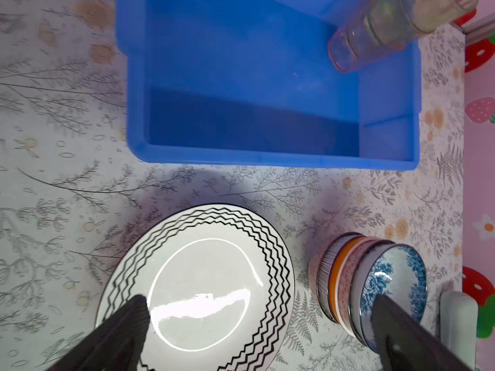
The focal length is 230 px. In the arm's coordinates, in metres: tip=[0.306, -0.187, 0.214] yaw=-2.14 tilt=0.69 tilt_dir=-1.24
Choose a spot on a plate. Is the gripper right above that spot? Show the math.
Plate: pixel (198, 281)
Spot straight below the gripper: (184, 234)
Offset right in the picture: about 0.018 m
Offset up in the picture: about -0.054 m
Picture right, in the arm's axes = (cos(yaw), sin(yaw)) = (cos(-2.14), sin(-2.14)) = (-0.539, -0.842)
Picture up, in the arm's axes = (-sin(yaw), cos(yaw)) = (0.842, -0.539)
Move = offset right * picture right + offset up * picture up = 0.018 * (-0.539, -0.842) + (-0.054) * (0.842, -0.539) = (-0.055, 0.014) m
New position = tip + move = (0.306, -0.187) + (-0.055, 0.014) = (0.251, -0.173) m
Distance to move = sqrt((-0.055)^2 + 0.014^2) = 0.057 m
Lined up (within 0.02 m)? 0.057 >= 0.02, so no
